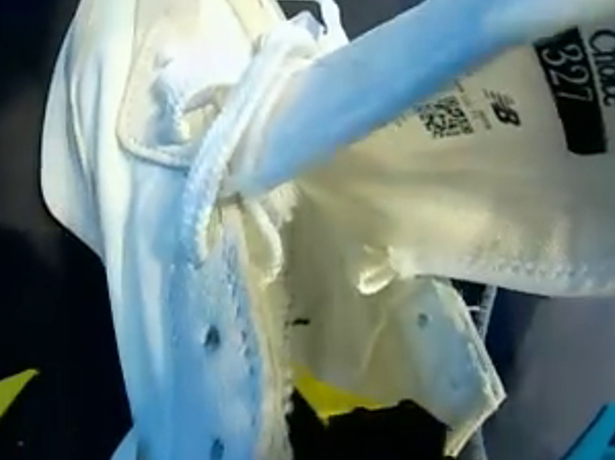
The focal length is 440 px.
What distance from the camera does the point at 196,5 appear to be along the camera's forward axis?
0.10m

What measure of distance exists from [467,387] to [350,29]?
0.767 feet

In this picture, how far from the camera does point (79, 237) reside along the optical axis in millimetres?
141

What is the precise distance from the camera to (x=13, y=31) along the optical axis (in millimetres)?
142

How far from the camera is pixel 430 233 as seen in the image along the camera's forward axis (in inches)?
3.46

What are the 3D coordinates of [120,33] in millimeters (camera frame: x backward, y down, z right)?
(-95, -51, -45)

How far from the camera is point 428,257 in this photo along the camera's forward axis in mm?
88

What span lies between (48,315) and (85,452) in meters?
0.06

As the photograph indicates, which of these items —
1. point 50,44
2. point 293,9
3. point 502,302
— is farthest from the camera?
point 502,302

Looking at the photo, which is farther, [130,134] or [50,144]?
[50,144]

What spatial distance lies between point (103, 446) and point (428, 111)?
15.4cm

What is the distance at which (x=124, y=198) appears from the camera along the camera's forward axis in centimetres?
8.2

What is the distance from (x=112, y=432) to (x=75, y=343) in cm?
3.8

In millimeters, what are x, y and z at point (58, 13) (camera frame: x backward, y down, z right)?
(-155, -100, -106)

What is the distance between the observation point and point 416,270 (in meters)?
0.09

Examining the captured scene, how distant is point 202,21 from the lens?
0.10 metres

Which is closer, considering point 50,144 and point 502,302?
point 50,144

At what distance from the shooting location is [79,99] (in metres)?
0.10

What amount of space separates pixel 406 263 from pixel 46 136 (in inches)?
5.05

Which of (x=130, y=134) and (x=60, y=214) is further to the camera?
(x=60, y=214)

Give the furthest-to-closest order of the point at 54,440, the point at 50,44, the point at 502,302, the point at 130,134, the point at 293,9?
the point at 502,302, the point at 293,9, the point at 50,44, the point at 54,440, the point at 130,134

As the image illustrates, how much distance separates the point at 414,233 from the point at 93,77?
8.4cm

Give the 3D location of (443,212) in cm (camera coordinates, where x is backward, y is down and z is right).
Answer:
(-8.9, -0.3, 2.9)
